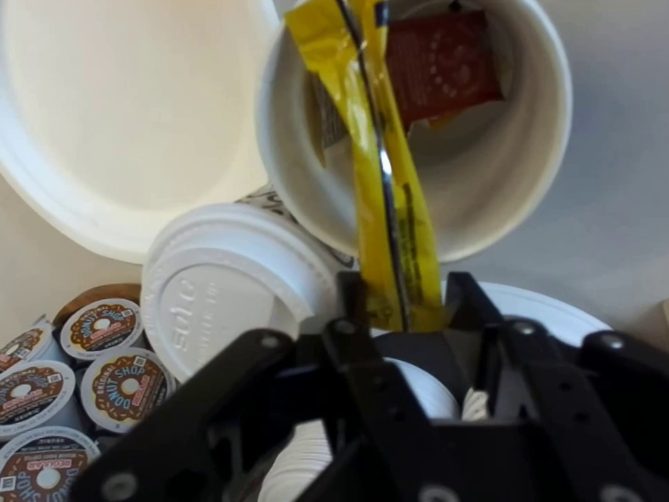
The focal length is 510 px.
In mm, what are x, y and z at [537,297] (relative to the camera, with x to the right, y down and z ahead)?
(102, 23, 263)

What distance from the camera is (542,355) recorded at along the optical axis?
4.58 inches

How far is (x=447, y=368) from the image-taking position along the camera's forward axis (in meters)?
0.292

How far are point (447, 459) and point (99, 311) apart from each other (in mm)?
298

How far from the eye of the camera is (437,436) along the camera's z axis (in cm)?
8.3

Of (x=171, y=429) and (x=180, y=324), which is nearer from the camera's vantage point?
(x=171, y=429)

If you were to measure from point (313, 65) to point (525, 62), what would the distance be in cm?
8.6

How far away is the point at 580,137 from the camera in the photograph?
0.237 meters

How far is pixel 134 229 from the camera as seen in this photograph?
0.325 meters

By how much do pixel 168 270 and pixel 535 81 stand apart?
136 mm

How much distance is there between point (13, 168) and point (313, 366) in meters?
0.298

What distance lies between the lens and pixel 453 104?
0.200 meters

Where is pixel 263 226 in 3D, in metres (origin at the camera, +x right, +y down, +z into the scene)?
(-0.024, -0.008, 0.174)

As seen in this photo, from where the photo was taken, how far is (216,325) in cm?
18.7

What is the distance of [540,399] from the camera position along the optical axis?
0.095m

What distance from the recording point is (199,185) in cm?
30.3

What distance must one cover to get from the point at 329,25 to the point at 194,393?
101 millimetres

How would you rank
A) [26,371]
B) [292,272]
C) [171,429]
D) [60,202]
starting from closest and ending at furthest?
[171,429] → [292,272] → [26,371] → [60,202]

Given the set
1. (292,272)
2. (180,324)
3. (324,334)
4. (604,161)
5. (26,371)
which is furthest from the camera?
(26,371)

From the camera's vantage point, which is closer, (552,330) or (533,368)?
(533,368)

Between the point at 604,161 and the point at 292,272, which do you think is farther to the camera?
the point at 604,161

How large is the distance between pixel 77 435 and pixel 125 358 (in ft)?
0.169

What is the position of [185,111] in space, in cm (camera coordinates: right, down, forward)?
(-8.4, -7.9, 28.5)
